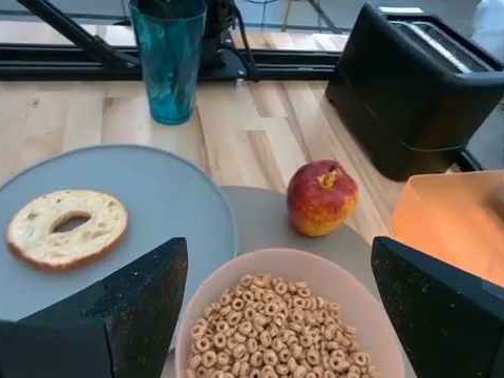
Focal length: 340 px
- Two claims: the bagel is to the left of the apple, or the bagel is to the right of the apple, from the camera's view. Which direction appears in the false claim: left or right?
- Right.
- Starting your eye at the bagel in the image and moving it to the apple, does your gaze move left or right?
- Right.
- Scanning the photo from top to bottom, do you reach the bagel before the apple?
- No.
